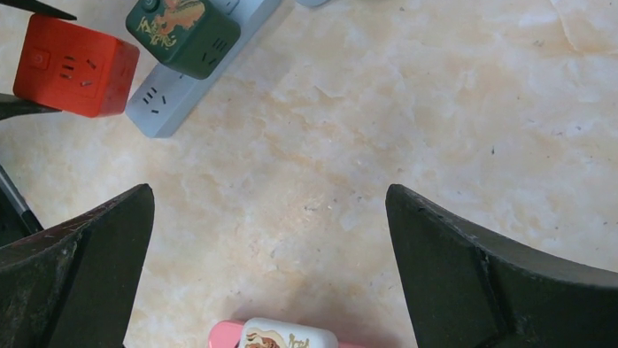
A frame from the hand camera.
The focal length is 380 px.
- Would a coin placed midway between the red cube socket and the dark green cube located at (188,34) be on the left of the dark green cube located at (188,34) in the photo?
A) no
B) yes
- B) yes
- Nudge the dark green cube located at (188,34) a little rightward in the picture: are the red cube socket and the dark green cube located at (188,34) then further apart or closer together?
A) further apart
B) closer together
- A) further apart
